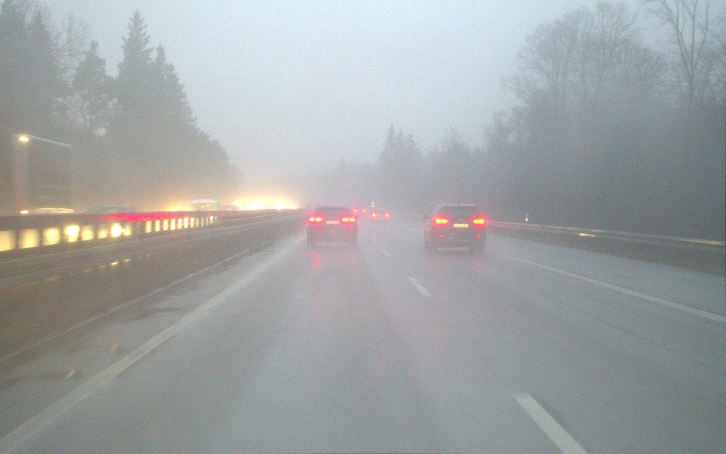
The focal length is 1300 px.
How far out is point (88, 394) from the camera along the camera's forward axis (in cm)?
1062

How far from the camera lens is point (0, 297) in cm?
1570

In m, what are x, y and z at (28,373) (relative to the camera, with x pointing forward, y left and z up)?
(11.49, 2.94, -1.33)

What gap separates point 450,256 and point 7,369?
31118 millimetres

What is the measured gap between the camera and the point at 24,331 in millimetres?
13280

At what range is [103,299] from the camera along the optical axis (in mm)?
17815

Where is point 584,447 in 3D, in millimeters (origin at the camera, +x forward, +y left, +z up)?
(8472, -1462, -1459)

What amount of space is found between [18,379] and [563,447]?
530 cm

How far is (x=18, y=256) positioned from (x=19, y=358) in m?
5.05

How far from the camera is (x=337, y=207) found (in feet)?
151

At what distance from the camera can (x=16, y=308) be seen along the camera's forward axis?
621 inches

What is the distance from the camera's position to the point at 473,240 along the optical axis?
138 feet

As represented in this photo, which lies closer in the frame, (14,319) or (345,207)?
(14,319)

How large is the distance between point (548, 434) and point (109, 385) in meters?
4.01

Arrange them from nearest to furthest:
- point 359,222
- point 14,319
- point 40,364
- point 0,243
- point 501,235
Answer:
point 40,364 → point 14,319 → point 0,243 → point 501,235 → point 359,222

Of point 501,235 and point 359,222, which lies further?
point 359,222

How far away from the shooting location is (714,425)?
9.15m

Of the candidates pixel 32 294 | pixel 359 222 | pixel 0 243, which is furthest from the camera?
pixel 359 222

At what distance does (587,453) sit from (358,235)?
37939mm

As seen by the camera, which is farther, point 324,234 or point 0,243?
point 324,234

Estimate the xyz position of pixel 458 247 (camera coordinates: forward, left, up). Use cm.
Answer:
(4185, -316, -83)

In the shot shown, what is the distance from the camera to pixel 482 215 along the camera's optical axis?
137 ft

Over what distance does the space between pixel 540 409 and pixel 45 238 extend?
401 inches
